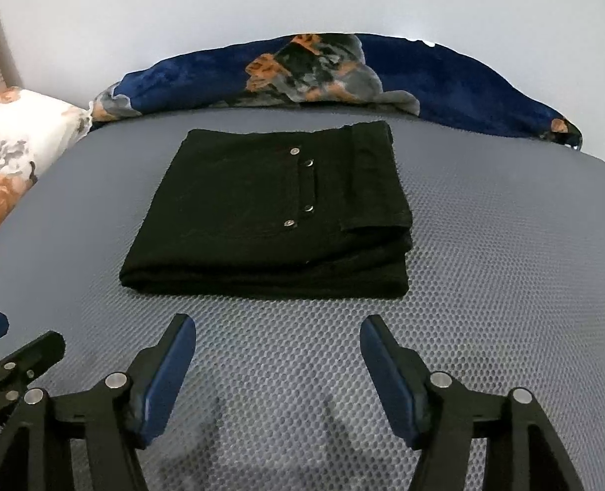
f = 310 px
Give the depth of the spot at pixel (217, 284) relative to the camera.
242 millimeters
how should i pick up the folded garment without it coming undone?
support it from underneath, keep it level
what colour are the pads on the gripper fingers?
dark blue
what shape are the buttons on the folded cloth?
they're small and round.
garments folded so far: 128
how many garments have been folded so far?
128 garments
